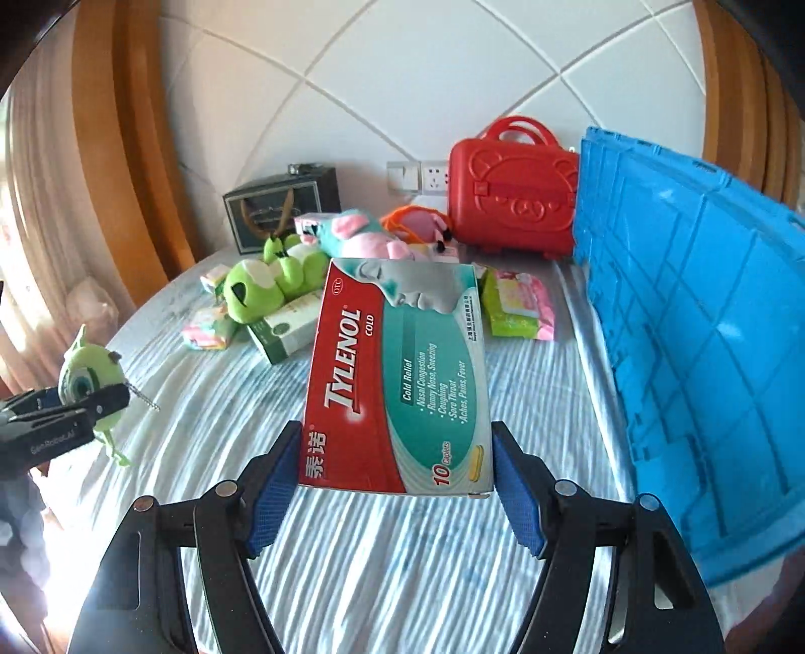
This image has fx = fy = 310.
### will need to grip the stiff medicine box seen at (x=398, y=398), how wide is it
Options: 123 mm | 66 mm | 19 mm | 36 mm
66 mm

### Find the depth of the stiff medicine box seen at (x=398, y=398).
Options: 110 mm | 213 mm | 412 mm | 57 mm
110 mm

